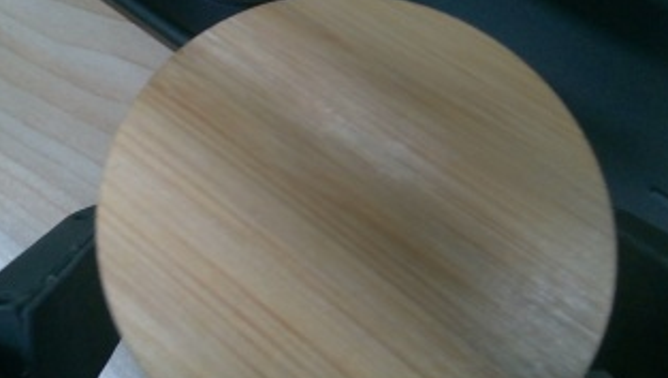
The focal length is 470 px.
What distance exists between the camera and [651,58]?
0.170 m

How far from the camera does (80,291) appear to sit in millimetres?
67

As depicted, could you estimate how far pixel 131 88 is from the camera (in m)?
0.158

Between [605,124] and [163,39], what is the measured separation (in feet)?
0.482

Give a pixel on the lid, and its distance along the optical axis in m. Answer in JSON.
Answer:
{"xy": [357, 206], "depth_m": 0.060}

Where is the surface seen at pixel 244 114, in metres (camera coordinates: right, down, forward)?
(-0.012, -0.010, 0.063)

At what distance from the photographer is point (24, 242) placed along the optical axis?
13.5 cm

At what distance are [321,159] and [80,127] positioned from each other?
0.405 ft

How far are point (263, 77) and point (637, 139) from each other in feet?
0.461

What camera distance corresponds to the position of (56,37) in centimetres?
16.2

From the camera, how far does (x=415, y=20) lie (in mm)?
73

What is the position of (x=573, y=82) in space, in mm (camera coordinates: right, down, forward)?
(81, -36, 163)

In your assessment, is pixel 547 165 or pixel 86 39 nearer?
pixel 547 165

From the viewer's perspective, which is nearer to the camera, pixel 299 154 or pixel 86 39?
pixel 299 154

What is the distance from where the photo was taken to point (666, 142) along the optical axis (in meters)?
0.157

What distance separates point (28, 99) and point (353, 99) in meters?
0.140

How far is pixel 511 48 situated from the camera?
16.7cm

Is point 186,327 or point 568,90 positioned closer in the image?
point 186,327
